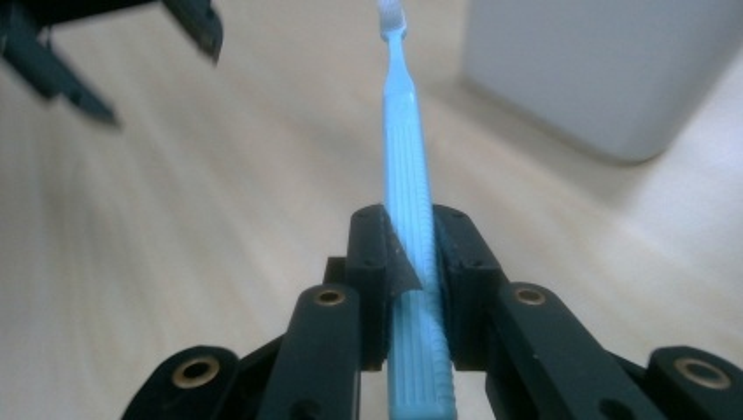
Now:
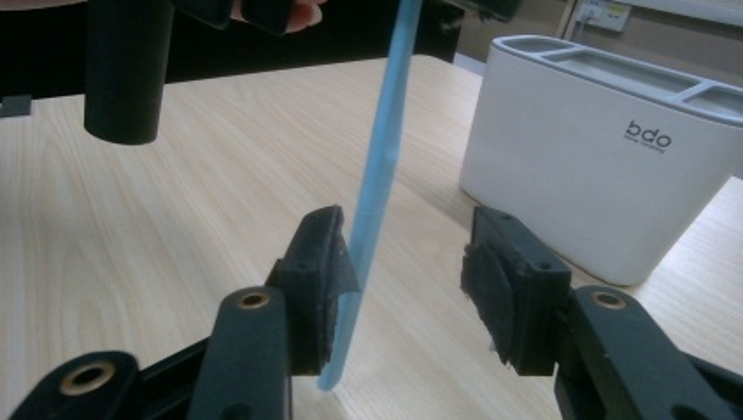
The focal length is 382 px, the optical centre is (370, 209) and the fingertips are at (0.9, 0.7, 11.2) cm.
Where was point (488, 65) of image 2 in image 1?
out of view
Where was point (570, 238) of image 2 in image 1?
[574, 118]
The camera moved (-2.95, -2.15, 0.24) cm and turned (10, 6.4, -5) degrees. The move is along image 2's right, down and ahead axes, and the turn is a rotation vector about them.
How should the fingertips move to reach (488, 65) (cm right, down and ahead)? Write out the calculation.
In image 1: out of view, so can't triangulate
Depth ≈ 24.8 cm
Right of the camera = (x − centre x) × depth / focal length = (488 − 370) × 24.8 / 382 = 7.7 cm
Down from the camera = (y − centre y) × depth / focal length = (65 − 209) × 24.8 / 382 = -9.3 cm
From the fingertips = (right, down, depth) − fingertips = (7.7, -9.3, 24.8) − (0.9, 0.7, 11.2) = (6.8, -10.0, 13.6) cm
Would the fingertips close on that exact spot? no
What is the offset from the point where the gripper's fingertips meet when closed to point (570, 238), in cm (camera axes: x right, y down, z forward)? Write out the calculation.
In image 1: (574, 118)
Lens distortion: small
Corrected for the turn = (574, 118) rotated by (-10, -6.4, 5) degrees = (522, 204)
Shift in x = 522 − 570 = -48 px
Pixels from centre = 522 − 370 = 152 px
Depth = (focal length × move right − pixels from centre × move ahead) / shift = (382 × (-2.95) − 152 × 0.24) / (-48) = (-1126.9 − 36.48) / (-48) = -1163.38 / (-48) = 24.2 cm
Right of the camera = (x − centre x) × depth / focal length = (570 − 370) × 24.2 / 382 = 12.7 cm
Down from the camera = (y − centre y) × depth / focal length = (238 − 209) × 24.2 / 382 = 1.8 cm
From the fingertips = (right, down, depth) − fingertips = (12.7, 1.8, 24.2) − (0.9, 0.7, 11.2) = (11.8, 1.1, 13.0) cm
Would the fingertips close on that exact spot? no
